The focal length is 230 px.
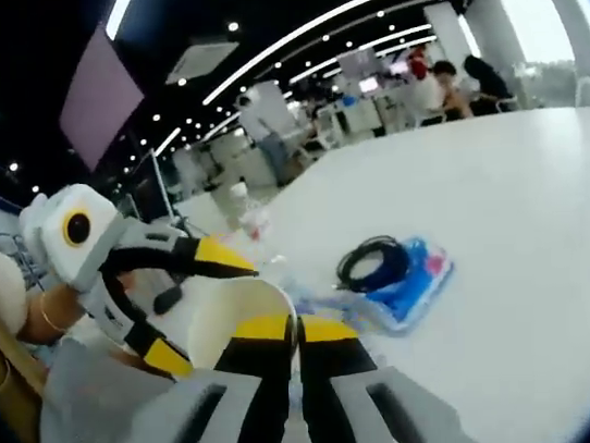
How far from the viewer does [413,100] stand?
1.882 metres

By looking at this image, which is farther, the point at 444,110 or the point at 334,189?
the point at 444,110

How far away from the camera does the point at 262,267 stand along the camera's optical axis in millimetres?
485

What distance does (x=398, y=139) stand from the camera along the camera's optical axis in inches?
34.85

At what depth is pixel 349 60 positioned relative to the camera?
8.533 ft

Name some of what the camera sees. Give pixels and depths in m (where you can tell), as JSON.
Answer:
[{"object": "bottle", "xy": [236, 199], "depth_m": 0.437}, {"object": "black cable coil", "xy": [373, 262]}, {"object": "blue packet", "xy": [419, 282], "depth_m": 0.254}, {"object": "table", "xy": [517, 186]}, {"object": "cup", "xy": [218, 322], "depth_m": 0.137}]

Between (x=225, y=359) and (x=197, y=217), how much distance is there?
2.176m

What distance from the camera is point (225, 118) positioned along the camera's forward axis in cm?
456.6

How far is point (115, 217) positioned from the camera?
15.0 centimetres

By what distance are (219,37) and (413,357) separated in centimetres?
364.5

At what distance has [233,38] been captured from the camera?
98.48 inches

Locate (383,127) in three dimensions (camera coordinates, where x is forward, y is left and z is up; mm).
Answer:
(3388, -1465, 1532)

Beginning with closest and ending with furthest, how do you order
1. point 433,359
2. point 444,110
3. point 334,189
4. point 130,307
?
point 130,307, point 433,359, point 334,189, point 444,110

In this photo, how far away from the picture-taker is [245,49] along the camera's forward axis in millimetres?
3215

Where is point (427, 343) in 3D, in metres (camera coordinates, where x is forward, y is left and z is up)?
(0.189, -0.139, -0.129)

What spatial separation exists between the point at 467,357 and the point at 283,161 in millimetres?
3491

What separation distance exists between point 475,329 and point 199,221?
2183 millimetres

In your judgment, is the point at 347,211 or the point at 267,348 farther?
the point at 347,211
